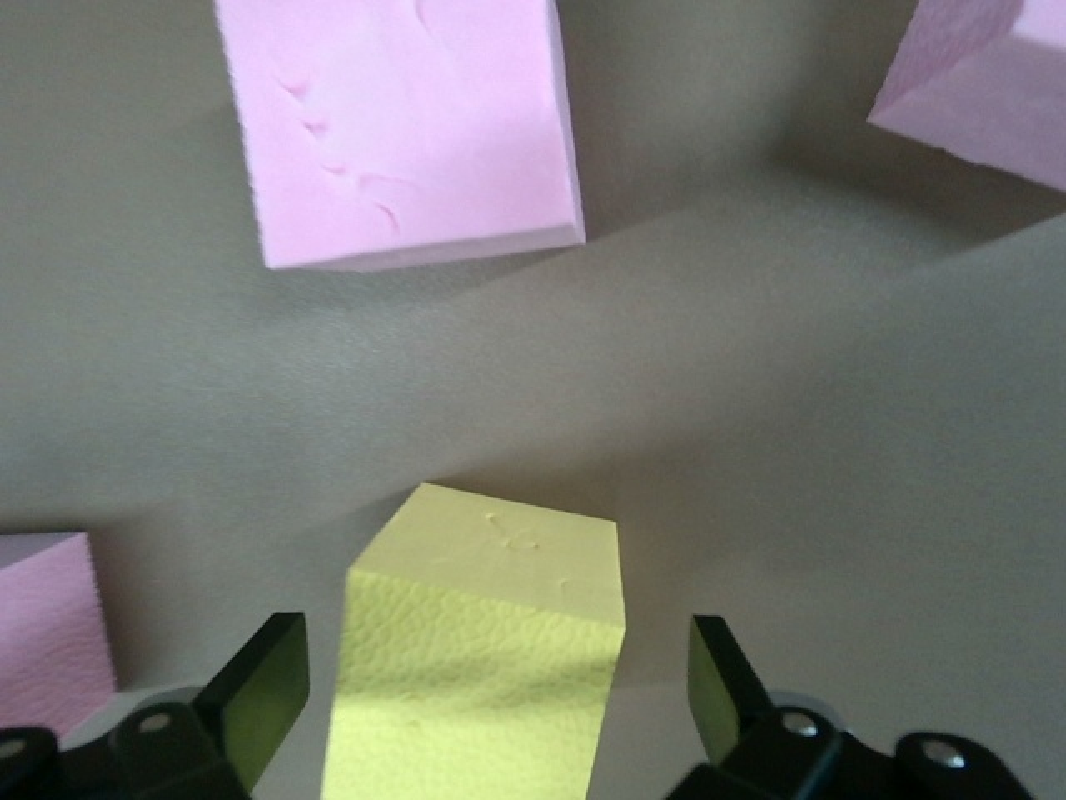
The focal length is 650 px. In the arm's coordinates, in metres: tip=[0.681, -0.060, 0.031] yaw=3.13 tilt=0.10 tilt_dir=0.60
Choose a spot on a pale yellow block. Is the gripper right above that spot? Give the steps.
Pale yellow block: pixel (485, 652)
Spot straight below the gripper: (497, 651)
Gap right in the picture ~ 0.002 m
Gap up in the picture ~ 0.015 m
Picture right, in the arm's axes = (cos(yaw), sin(yaw)) = (cos(3.13), sin(3.13)) = (-1.000, 0.012)
Picture up, in the arm's axes = (-sin(yaw), cos(yaw)) = (-0.012, -1.000)
Move = gap right * picture right + gap up * picture up = 0.002 * (-1.000, 0.012) + 0.015 * (-0.012, -1.000) = (-0.002, -0.015) m
Target = tip + move = (0.681, -0.060) + (-0.002, -0.015) = (0.679, -0.075) m
Length of the move = sqrt((-0.002)**2 + (-0.015)**2) = 0.015 m
Lined up (within 0.02 m)? 0.015 < 0.02, so yes
